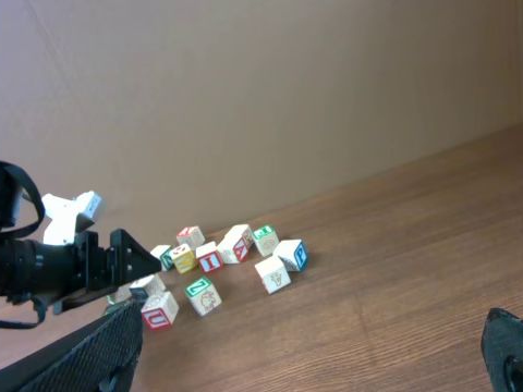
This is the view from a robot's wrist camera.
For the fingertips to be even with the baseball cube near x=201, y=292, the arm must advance 26.8 cm.
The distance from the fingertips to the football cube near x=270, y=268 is 34.1 cm.
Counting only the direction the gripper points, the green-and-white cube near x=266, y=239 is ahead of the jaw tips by 36.0 cm.
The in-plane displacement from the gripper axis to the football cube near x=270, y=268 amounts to 5.2 cm left and 18.7 cm down.
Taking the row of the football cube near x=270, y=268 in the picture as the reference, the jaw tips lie below it.
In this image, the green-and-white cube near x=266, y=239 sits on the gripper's left.
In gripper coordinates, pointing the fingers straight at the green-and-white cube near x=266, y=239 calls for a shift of 6.8 cm left and 19.4 cm down.
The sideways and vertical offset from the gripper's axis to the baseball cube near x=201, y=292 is 13.7 cm left and 21.4 cm down.
